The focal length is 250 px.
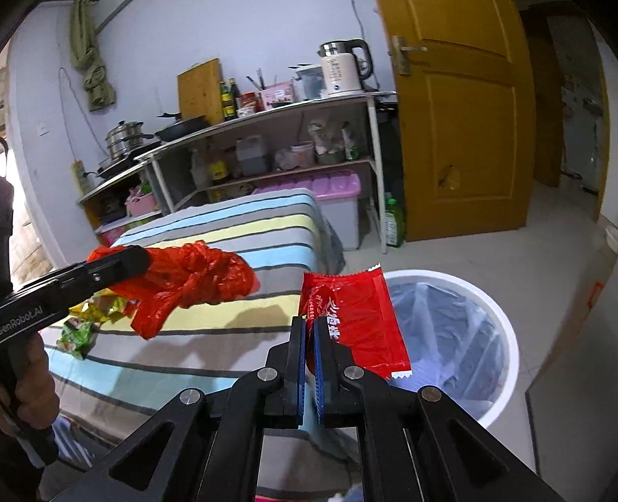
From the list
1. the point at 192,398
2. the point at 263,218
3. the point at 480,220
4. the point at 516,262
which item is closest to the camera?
the point at 192,398

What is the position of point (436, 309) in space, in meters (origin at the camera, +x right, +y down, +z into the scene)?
(0.184, 0.082, 0.318)

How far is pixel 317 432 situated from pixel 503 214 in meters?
1.423

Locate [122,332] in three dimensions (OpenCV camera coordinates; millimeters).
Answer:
(-258, 110, 258)

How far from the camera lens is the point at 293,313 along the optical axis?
9.81 inches

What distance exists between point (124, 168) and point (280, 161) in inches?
33.58

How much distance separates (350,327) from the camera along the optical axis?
0.426 ft

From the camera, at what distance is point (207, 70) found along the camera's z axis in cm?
104.6

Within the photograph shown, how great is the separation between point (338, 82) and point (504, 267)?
1058 millimetres

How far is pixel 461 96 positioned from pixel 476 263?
75.8 centimetres

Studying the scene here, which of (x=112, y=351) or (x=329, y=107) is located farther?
(x=329, y=107)

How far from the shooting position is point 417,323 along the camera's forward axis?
34.3cm

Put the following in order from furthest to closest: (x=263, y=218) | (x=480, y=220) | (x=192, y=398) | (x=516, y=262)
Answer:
(x=480, y=220) → (x=516, y=262) → (x=263, y=218) → (x=192, y=398)

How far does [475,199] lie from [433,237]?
308 mm

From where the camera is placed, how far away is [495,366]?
205 mm

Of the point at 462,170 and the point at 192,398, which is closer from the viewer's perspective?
the point at 192,398

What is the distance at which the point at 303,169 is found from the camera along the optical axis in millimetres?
1217

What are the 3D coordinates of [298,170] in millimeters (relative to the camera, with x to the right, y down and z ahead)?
(-51, -411, 1220)

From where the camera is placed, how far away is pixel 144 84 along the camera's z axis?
3.609 ft

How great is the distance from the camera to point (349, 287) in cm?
15.5

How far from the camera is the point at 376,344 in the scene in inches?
4.83

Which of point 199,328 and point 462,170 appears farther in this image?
point 462,170

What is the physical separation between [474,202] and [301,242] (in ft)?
3.611
